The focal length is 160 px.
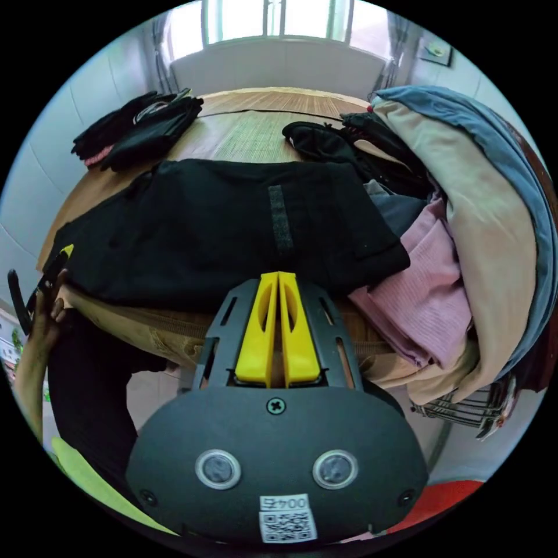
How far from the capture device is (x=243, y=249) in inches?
7.63

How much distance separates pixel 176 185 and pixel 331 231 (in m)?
0.274

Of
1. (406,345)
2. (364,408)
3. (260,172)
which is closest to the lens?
(364,408)

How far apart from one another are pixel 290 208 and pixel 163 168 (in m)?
0.273

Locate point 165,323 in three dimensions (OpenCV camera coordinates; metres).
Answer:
(-0.154, 0.052, 0.184)

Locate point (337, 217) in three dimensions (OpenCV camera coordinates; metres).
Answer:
(0.074, -0.088, 0.192)

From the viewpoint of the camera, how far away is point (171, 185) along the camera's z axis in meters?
0.223

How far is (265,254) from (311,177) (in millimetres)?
154

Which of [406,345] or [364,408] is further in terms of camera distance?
[406,345]

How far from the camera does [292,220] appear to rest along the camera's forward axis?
20.3 centimetres

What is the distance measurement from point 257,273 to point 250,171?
19.7 centimetres

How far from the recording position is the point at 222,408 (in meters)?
0.043

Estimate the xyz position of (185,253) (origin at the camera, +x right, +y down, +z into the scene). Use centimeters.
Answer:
(-12.9, -4.3, 19.6)

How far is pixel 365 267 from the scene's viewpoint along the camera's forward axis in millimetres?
154

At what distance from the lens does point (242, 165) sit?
0.811 feet

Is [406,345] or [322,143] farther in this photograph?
[322,143]

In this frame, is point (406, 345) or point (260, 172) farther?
point (260, 172)

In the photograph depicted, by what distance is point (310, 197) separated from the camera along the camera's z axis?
8.37 inches

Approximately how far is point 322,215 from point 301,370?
0.192 meters

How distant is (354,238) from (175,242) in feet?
0.784

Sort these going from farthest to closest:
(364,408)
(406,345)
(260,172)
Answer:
(260,172) → (406,345) → (364,408)

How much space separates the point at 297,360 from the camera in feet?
0.214

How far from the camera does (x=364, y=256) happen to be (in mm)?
158
